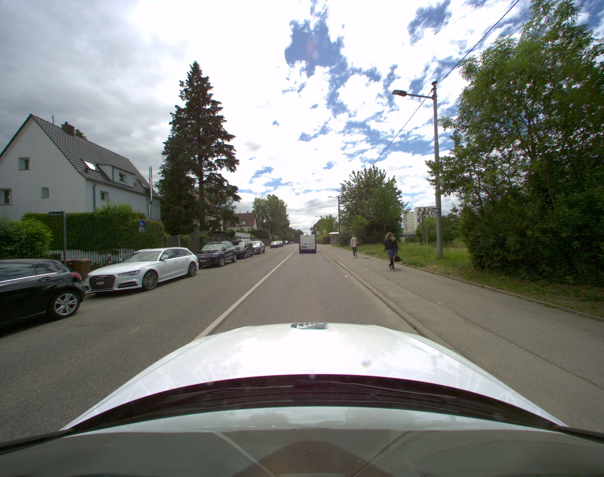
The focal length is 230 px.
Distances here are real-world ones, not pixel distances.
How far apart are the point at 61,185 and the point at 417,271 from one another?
2665 cm

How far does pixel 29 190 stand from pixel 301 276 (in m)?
24.6

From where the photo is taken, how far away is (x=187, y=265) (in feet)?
34.3

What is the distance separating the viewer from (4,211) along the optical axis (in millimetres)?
18248

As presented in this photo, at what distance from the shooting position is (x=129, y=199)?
23.1 meters

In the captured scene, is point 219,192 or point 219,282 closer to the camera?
point 219,282

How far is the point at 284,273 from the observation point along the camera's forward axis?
9.83 metres

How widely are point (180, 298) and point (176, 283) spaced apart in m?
3.29

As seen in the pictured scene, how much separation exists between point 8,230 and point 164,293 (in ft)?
19.4

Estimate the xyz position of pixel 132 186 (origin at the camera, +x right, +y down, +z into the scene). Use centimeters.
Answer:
(-1827, -524, 2370)

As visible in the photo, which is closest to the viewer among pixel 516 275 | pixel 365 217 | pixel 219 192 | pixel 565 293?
pixel 565 293

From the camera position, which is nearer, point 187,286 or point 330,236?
point 187,286

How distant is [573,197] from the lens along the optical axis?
196 inches

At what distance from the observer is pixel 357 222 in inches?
1137

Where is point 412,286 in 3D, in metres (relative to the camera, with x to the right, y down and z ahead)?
(3.08, 1.41, 6.57)

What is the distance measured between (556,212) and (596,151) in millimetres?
1361

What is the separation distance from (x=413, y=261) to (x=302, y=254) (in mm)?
12486

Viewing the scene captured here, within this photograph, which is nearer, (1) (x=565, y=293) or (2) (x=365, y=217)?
(1) (x=565, y=293)

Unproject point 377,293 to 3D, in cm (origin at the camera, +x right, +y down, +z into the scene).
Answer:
(187, 145, 592)

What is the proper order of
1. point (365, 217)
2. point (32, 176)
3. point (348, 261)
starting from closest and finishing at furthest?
1. point (348, 261)
2. point (32, 176)
3. point (365, 217)

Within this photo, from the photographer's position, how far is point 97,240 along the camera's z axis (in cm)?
1306

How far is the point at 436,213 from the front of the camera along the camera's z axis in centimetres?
1090

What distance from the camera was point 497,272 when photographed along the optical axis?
7371 mm
